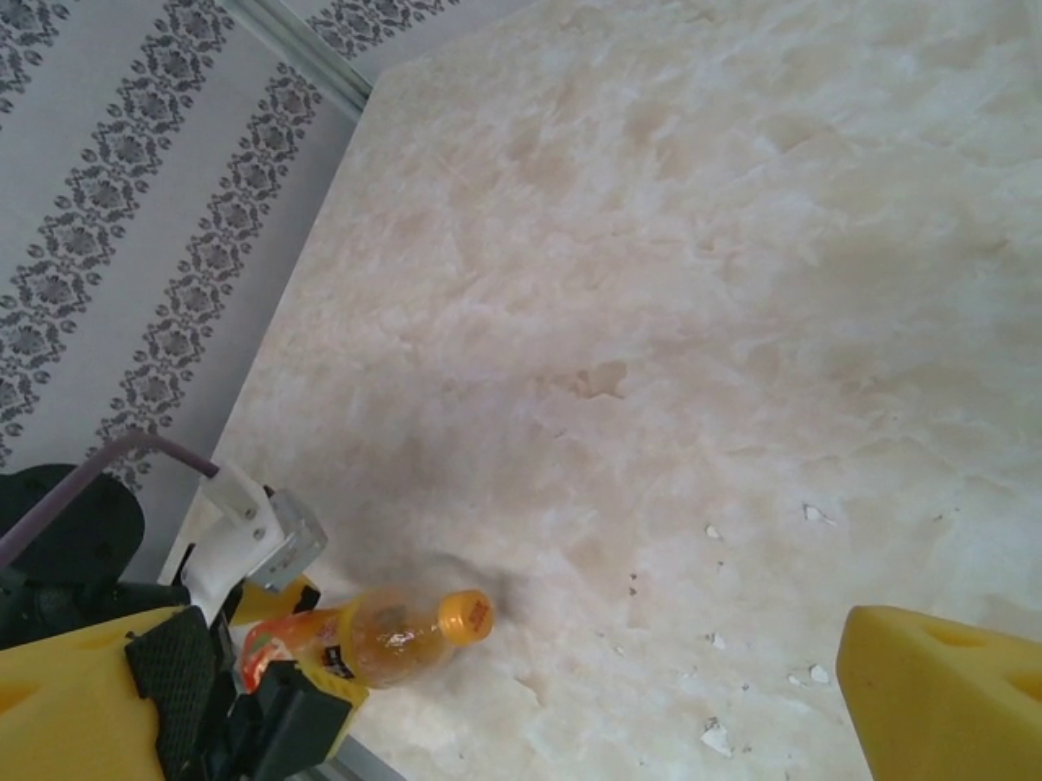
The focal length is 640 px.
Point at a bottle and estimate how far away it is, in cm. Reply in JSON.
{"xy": [396, 633], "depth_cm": 38.6}
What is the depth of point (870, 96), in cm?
37.7
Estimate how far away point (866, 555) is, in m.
0.29
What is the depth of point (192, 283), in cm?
77.6
